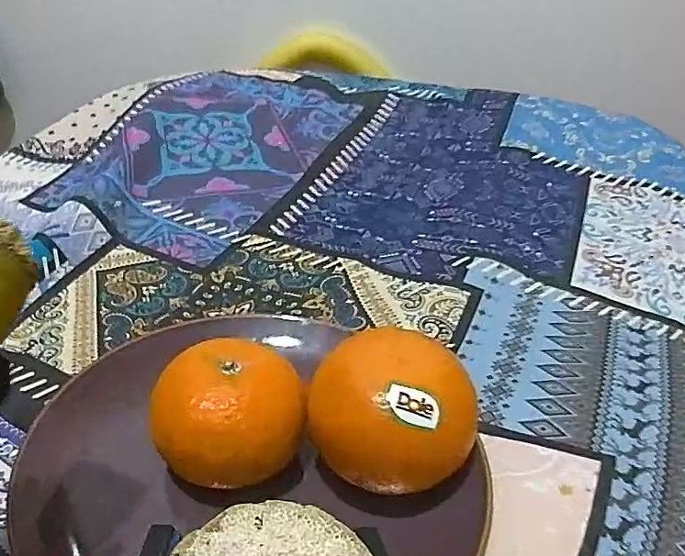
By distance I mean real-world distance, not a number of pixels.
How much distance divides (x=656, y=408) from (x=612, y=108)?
114.2 centimetres

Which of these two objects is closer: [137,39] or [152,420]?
[152,420]

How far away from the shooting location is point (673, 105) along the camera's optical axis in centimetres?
113.6

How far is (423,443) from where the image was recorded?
0.189m

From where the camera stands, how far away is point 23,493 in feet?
0.620

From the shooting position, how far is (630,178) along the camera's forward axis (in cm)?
43.2

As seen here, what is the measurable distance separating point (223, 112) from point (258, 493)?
390 millimetres

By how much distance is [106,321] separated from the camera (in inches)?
12.20

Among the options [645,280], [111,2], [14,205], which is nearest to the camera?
[645,280]

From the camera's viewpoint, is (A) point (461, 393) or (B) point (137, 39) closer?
(A) point (461, 393)

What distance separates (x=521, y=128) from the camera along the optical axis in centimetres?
48.7

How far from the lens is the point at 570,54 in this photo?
44.86 inches

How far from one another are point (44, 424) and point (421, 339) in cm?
16.6

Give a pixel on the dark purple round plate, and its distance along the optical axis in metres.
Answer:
(83,461), 0.215 metres

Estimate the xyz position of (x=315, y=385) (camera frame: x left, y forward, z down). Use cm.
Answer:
(1.0, 21.5, 4.1)

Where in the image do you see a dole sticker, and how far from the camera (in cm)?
(414, 406), 19.1 cm

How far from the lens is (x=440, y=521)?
0.201 m

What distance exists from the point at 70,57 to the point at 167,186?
1.157 m

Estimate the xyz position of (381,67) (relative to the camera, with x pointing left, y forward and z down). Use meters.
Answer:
(-0.100, 1.244, -0.487)

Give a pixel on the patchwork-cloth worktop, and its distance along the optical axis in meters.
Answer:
(551, 259), 0.374 meters
